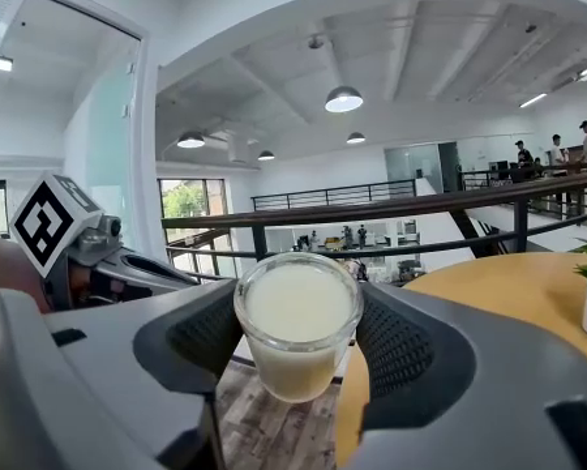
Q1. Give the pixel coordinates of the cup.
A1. [298, 321]

